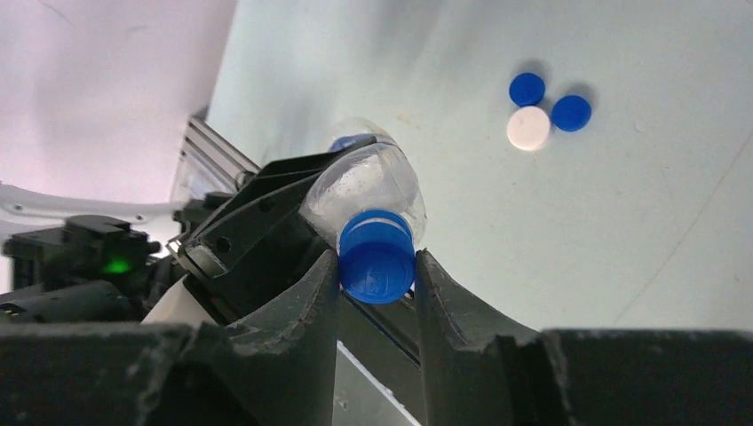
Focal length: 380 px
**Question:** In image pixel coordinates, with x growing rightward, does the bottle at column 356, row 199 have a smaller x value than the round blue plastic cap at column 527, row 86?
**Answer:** Yes.

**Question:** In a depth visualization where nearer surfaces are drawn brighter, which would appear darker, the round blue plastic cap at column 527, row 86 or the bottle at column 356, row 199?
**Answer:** The round blue plastic cap.

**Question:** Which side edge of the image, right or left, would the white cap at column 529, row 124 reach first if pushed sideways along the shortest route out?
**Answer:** Right.

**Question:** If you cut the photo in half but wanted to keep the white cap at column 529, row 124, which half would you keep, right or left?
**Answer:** Right.

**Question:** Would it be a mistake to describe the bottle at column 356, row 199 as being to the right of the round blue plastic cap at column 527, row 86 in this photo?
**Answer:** Yes.

